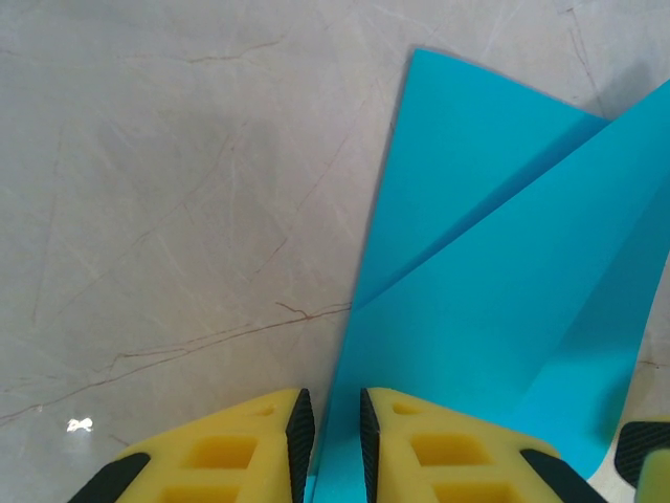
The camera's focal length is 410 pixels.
> Of the point at (58, 390) and the paper at (492, 283), which is a longer way from the camera?
the paper at (492, 283)
> Depth reading at the point at (351, 159)?
about 3.4 in
> What depth does the camera see the point at (292, 427) at?
about 3.0 in
> Quick one: depth of the point at (328, 331)?
about 3.6 in
> Tell me the distance from the viewpoint to the point at (291, 197).
about 3.3 in
> Estimate how far from the lens the point at (527, 259) is.
about 3.9 in
> Is the point at (176, 222) in excess of 1.6 in from the lens? True or false?
true
> Can you estimate how far the paper at (492, 283) is from the point at (527, 259)?
about 0.4 in
